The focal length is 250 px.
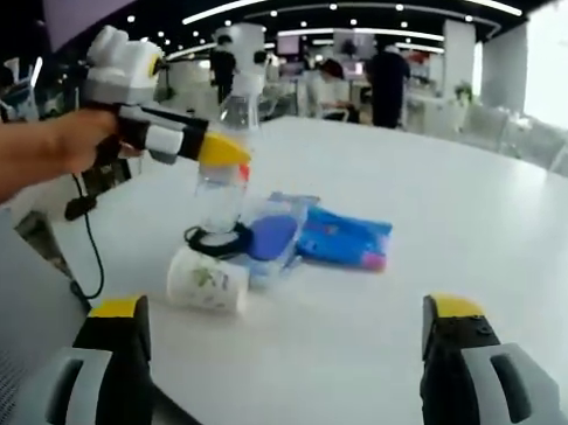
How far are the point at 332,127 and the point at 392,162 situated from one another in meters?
0.45

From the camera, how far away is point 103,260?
33.3 centimetres

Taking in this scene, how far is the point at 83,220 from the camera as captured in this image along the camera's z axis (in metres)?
0.43

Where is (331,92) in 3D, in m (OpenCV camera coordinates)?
(0.569, -1.418, 2.670)

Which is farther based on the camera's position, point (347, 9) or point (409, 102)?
point (347, 9)

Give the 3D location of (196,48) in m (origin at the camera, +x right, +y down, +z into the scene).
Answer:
(-1.993, -3.680, 4.465)

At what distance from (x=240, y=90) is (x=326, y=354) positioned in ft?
0.93

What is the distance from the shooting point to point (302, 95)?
137.01 inches

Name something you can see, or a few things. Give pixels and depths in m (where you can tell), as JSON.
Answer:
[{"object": "white paper cup", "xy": [207, 279], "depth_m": 0.249}, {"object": "black ring", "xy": [219, 241]}, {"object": "blue packet", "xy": [343, 241], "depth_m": 0.348}, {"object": "water bottle", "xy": [224, 172]}, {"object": "bench", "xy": [489, 208], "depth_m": 0.434}]

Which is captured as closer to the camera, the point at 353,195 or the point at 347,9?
the point at 353,195

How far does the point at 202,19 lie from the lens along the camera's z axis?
4186mm

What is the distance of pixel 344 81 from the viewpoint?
9.945 feet

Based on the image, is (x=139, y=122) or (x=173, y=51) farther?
(x=173, y=51)

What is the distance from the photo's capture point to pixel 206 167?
22.6 centimetres

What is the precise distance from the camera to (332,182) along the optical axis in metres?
0.56

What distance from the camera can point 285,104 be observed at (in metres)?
3.43

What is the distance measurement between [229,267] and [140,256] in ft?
0.63

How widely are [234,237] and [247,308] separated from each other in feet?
0.47
